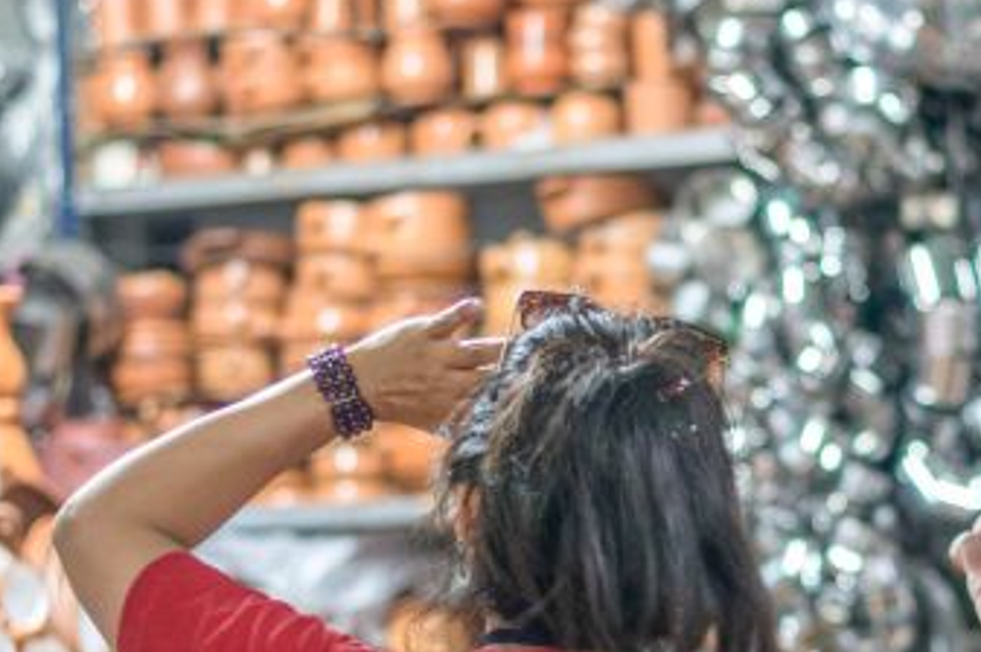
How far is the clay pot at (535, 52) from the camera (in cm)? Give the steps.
Endpoints: (535, 7), (535, 98)
Physical span ≈ 20.1 cm
Span in pixels = 98 − 7 = 91 px
Focal length ≈ 2990 px
Depth = focal length × physical span / span in pixels = 2990 × 20.1 / 91 = 660.4 cm
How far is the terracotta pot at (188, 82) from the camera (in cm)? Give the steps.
Endpoints: (188, 39), (188, 125)
Physical span ≈ 20.2 cm
Span in pixels = 125 − 39 = 86 px
Depth = focal length × physical span / span in pixels = 2990 × 20.2 / 86 = 702.3 cm
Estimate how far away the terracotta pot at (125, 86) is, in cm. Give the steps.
Endpoints: (121, 50), (121, 134)
Physical span ≈ 20.0 cm
Span in pixels = 134 − 50 = 84 px
Depth = focal length × physical span / span in pixels = 2990 × 20.0 / 84 = 711.9 cm
